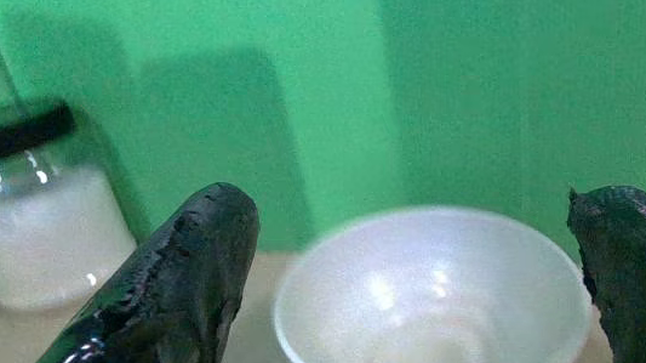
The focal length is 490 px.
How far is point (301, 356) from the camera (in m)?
0.223
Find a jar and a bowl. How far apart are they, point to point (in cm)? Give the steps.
Jar: pixel (58, 181), depth ~ 36.1 cm
Bowl: pixel (435, 317), depth ~ 28.6 cm
Difference across the image ~ 28.1 cm
Depth difference = 36.1 - 28.6 = 7.5 cm
Straight-line distance = sqrt(difference across the image**2 + depth difference**2) = sqrt(28.1**2 + 7.5**2) = 29.1 cm
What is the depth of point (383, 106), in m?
0.317
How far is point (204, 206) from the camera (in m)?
0.084
